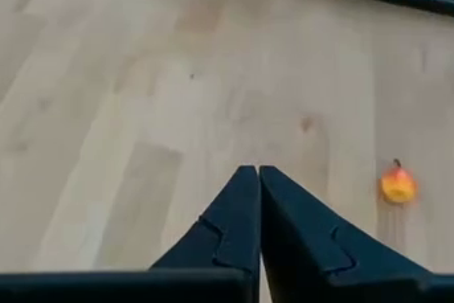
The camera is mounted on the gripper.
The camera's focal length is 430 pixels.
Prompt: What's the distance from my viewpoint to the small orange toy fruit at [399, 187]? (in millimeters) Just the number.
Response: 391

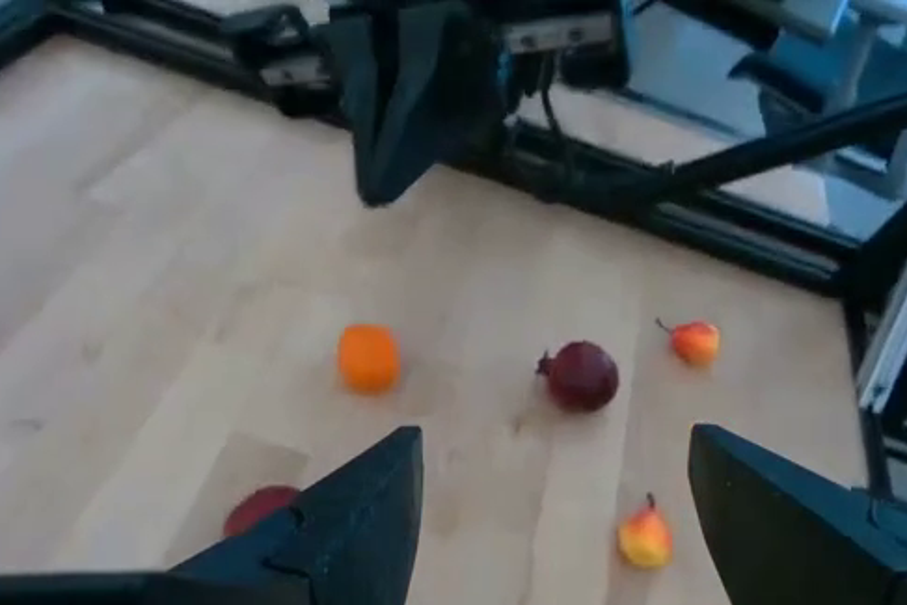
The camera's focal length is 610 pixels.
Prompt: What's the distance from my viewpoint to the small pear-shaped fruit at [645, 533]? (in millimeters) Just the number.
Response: 349

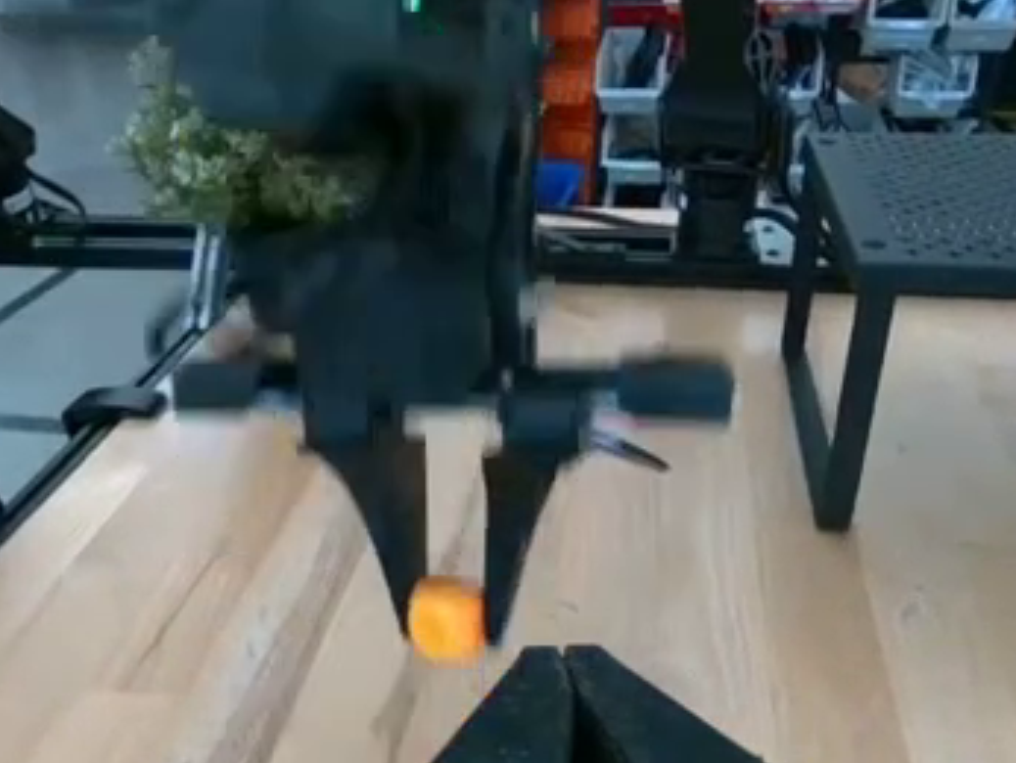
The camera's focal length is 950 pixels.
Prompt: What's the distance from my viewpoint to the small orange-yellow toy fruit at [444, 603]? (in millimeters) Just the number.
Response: 321

